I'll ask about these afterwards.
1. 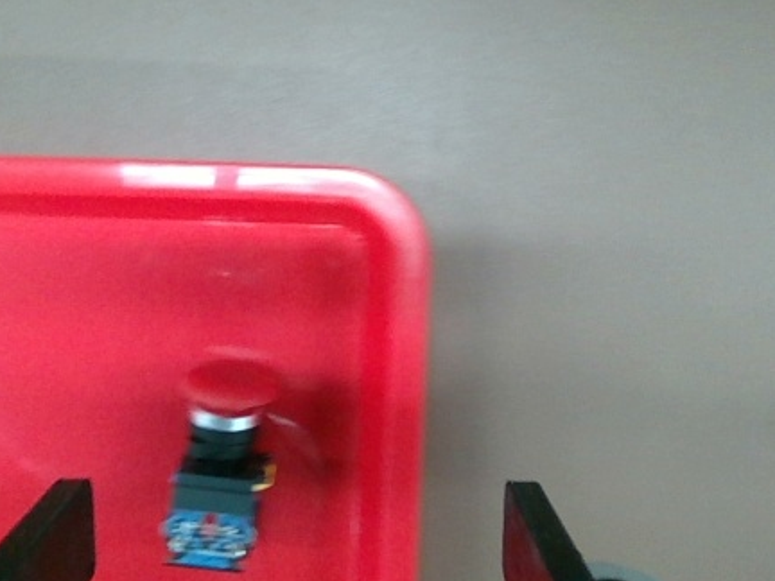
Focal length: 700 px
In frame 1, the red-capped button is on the left.
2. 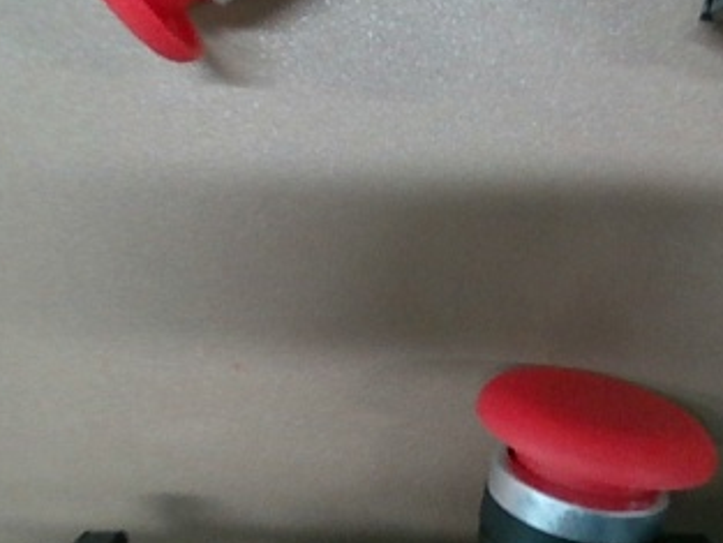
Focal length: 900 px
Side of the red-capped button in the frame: right.
